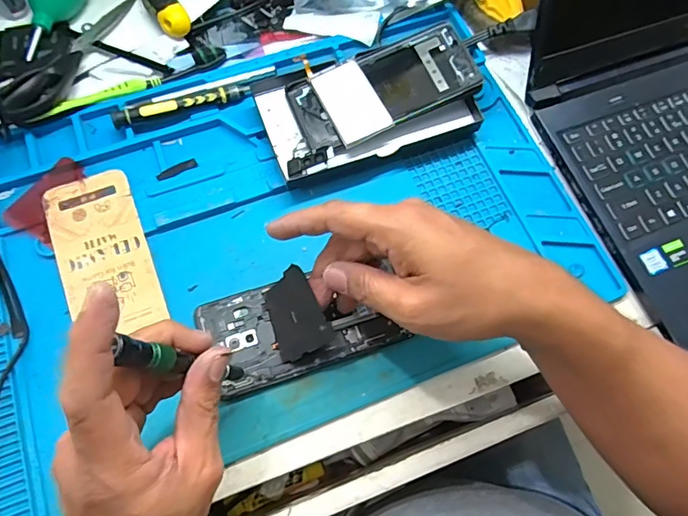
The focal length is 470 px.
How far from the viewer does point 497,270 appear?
255 millimetres

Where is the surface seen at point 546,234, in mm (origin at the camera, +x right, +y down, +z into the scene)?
(166, -20, 391)

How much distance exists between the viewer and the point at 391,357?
0.35m

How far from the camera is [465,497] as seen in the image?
1.154ft

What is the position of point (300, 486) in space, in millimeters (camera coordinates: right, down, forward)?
(-37, 196, 407)

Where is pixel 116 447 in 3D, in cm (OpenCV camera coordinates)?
(-10.4, 8.6, 21.6)

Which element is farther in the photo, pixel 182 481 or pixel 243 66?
pixel 243 66

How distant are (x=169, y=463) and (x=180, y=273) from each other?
16.5 centimetres

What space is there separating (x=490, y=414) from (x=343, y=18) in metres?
0.39

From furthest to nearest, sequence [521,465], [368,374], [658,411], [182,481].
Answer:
1. [521,465]
2. [368,374]
3. [658,411]
4. [182,481]

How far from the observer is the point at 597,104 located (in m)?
0.42

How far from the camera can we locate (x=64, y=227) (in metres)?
0.38

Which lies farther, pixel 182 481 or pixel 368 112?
pixel 368 112

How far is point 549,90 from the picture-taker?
0.42 m

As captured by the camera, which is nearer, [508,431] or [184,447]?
[184,447]

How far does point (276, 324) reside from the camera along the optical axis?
35.2 cm

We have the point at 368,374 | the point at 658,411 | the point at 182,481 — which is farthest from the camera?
the point at 368,374

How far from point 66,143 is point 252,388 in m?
0.27

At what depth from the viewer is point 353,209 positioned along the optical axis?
0.28 m

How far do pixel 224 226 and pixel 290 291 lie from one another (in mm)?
94

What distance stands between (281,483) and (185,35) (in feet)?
1.38

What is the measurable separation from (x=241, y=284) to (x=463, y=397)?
0.613ft

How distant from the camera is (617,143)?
41.1cm
